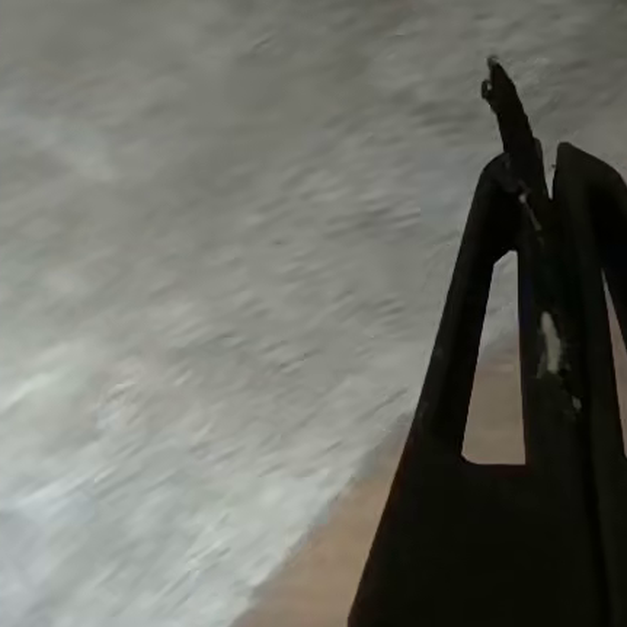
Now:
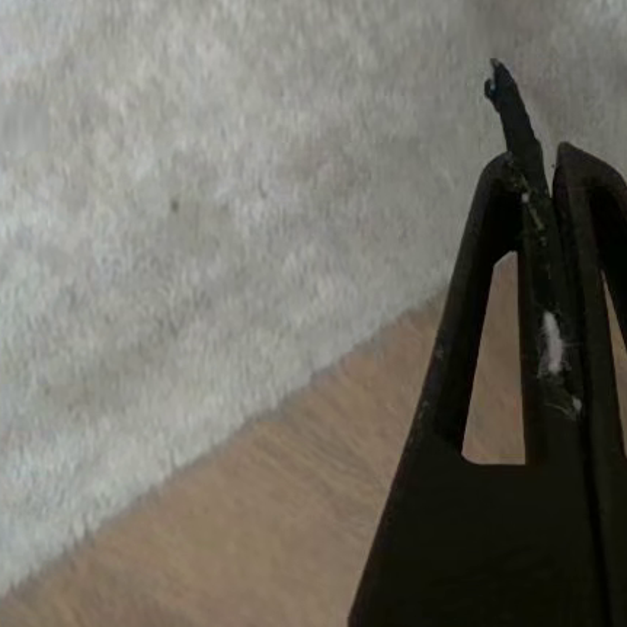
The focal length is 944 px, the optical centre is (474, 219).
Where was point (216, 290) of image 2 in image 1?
[53, 602]
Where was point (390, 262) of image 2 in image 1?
[275, 473]
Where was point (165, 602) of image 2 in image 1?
out of view
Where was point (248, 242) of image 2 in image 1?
[57, 547]
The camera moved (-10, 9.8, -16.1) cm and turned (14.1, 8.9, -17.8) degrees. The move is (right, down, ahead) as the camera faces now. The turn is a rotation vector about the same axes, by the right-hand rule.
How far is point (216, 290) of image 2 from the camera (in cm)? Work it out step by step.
Match in image 1: (53, 602)
Lens distortion: too large to triangulate
Depth by eye ~ 38.6 cm
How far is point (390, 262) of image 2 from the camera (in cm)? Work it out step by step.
Match in image 1: (275, 473)
Lens distortion: small
Corrected for the turn = (275, 473) rotated by (-14.1, -8.9, 17.8) degrees = (-32, 651)
Disparity in x = -32 - 390 = -422 px
Pixels from centre = -32 - 474 = -506 px
Depth = (focal length * move right - pixels from centre * move ahead) / disparity = (944 * (-10) - (-506) * (-16.1)) / (-422) = (-9440 - 8146.6) / (-422) = -17586.6 / (-422) = 41.7 cm
